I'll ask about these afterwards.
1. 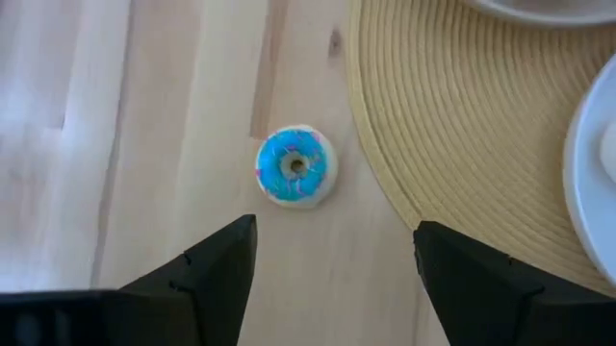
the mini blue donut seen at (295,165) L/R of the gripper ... Left
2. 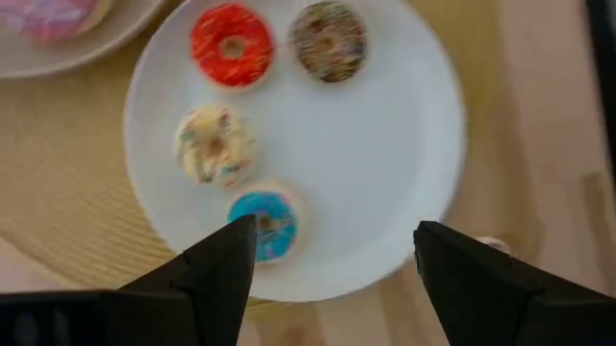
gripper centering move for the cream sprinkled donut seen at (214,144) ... 0.064 metres left, 0.013 metres up
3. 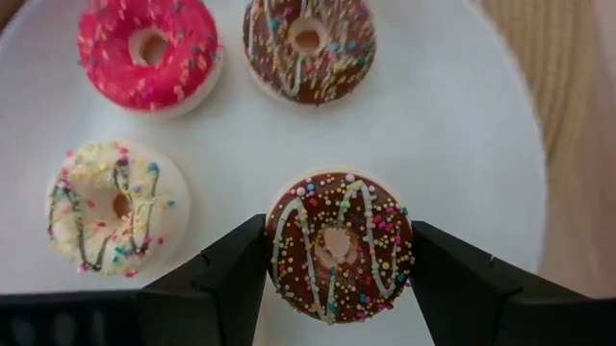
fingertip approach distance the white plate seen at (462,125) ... 0.012 metres
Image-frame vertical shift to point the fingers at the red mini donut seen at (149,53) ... Up
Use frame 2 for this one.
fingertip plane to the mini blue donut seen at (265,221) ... 0.064 metres
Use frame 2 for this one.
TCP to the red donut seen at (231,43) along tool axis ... 0.090 metres
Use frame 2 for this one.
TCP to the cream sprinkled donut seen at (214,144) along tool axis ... 0.073 metres
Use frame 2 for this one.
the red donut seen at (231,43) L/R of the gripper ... Left
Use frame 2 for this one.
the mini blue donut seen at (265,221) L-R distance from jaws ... 0.037 metres left
